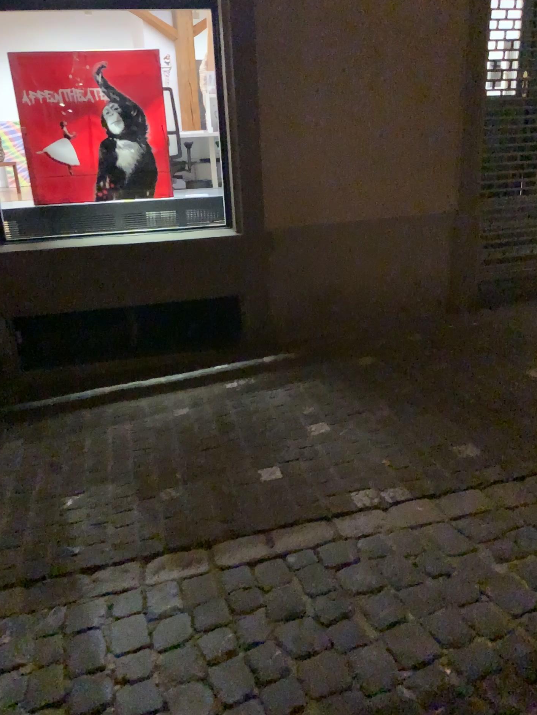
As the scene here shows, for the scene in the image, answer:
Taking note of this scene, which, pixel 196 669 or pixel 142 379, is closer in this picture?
pixel 196 669

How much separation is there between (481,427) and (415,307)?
5.11 ft

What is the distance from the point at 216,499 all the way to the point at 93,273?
1.83m

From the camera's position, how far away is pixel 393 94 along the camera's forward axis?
3810 mm

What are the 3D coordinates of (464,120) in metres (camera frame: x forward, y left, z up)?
(3.97, -1.29, 1.57)

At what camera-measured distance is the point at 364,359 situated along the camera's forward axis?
12.5 feet

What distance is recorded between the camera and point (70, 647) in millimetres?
1922

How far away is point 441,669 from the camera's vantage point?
168cm

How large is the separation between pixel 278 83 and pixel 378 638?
3102mm

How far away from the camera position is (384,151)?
3907 millimetres

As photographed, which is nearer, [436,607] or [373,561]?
[436,607]

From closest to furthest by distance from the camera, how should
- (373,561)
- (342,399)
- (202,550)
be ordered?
(373,561), (202,550), (342,399)

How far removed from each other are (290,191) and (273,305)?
0.76 meters

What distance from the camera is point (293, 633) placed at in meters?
1.87

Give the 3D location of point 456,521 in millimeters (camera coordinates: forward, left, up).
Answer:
(2308, -713, -625)

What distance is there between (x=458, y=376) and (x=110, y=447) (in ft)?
6.41

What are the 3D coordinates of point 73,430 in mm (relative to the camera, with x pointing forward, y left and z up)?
(3317, 1065, -400)

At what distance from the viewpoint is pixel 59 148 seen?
383cm

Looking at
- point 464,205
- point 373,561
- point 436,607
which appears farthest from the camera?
point 464,205

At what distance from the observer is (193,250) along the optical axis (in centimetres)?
384

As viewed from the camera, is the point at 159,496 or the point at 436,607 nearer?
the point at 436,607

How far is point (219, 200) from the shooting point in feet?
13.5

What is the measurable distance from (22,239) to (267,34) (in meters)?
1.96
